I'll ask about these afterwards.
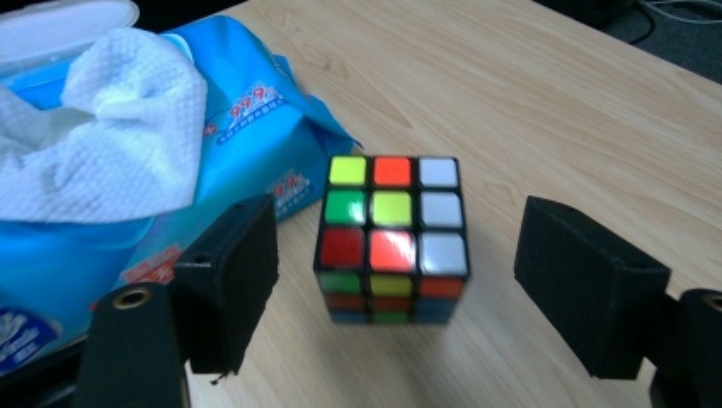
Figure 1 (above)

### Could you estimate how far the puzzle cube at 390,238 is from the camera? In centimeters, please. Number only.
13.5

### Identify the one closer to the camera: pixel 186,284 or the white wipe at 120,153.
pixel 186,284

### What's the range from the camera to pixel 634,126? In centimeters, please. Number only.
24.0

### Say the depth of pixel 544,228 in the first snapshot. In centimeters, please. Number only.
8.1

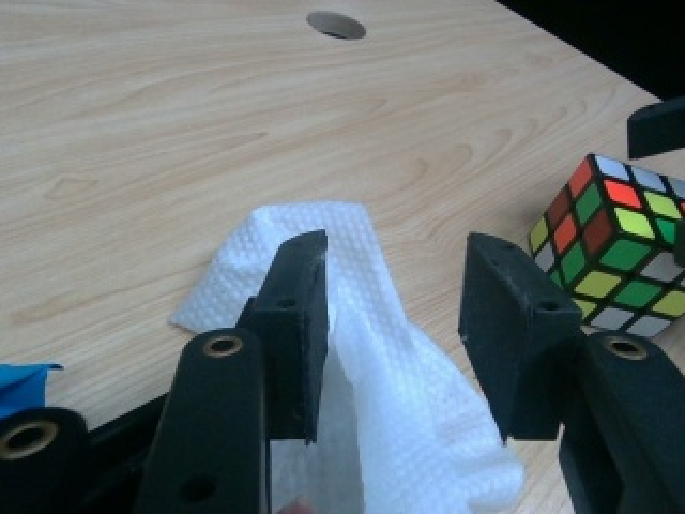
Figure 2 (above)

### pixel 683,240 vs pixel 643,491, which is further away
pixel 683,240

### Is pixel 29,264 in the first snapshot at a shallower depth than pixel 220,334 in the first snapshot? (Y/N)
N.

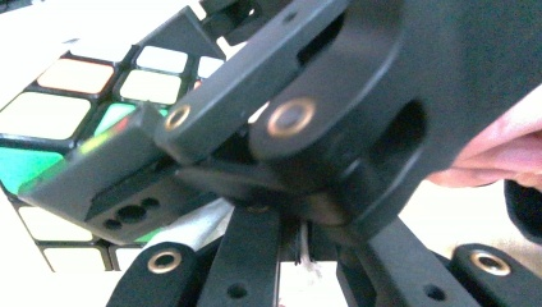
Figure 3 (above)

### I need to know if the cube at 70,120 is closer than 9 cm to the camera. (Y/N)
Y.

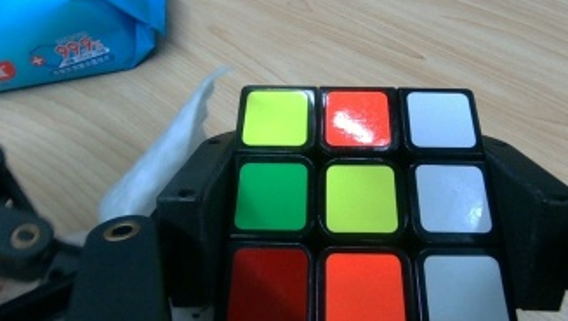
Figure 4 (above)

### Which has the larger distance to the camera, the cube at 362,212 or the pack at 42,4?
pack

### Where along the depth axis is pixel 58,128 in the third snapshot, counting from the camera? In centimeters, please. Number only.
5.2

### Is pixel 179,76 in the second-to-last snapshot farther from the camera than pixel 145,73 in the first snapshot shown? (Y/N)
N.

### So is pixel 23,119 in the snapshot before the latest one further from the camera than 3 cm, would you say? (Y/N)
Y.

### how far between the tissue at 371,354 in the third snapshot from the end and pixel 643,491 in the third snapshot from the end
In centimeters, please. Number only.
11.3

